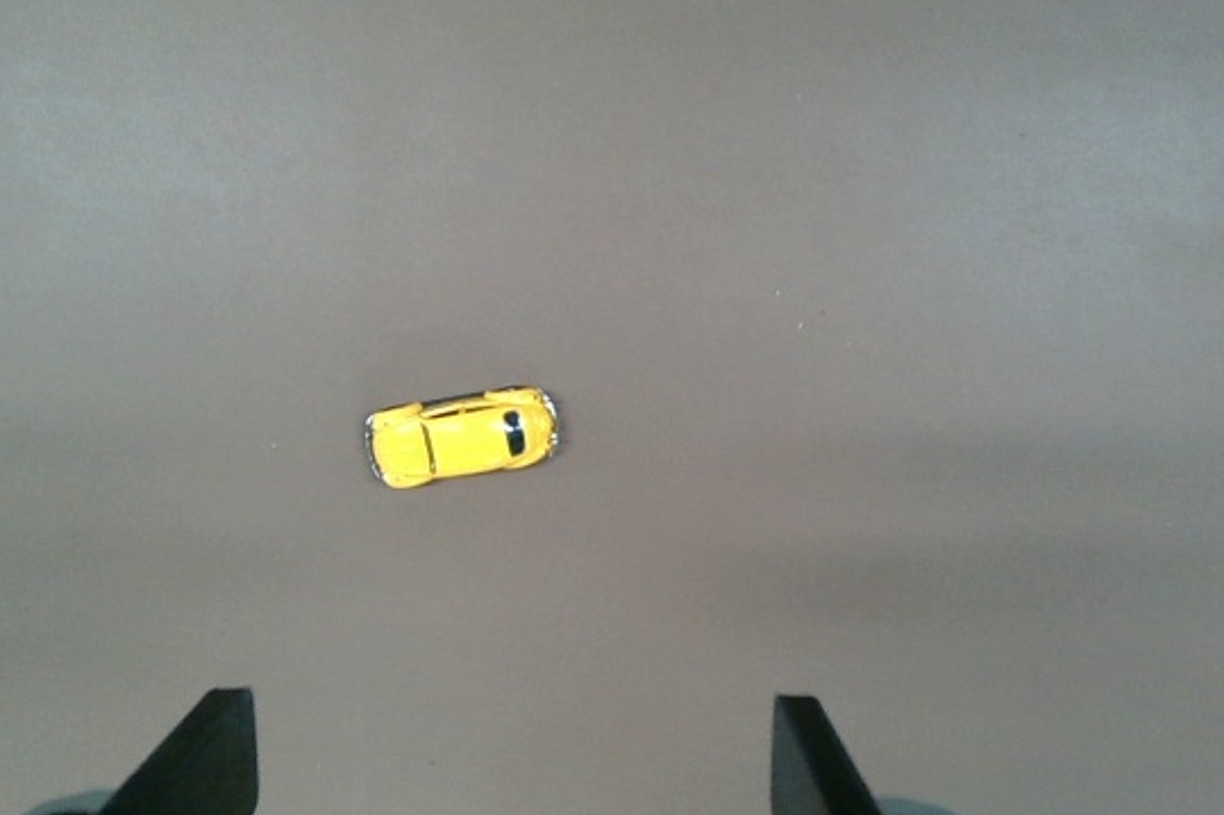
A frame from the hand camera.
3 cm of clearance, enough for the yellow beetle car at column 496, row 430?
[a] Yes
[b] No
b
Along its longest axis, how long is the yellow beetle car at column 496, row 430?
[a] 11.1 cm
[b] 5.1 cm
a
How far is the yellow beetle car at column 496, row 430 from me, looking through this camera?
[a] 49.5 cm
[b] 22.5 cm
a
